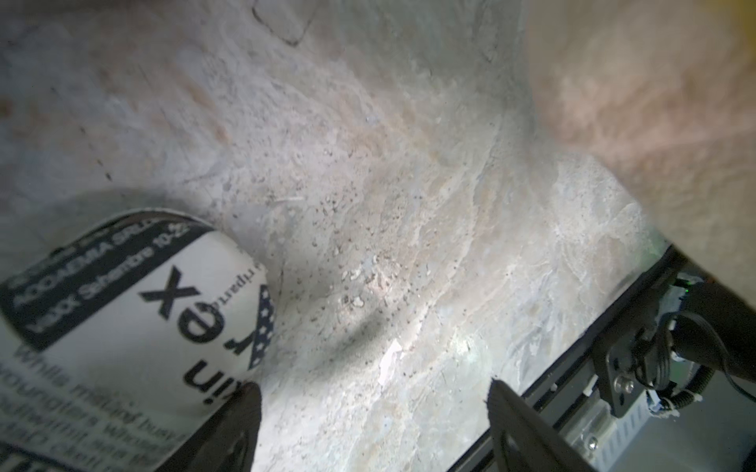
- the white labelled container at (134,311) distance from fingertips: 3 in.
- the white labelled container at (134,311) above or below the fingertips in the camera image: Above.
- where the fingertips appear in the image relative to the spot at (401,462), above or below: Above.
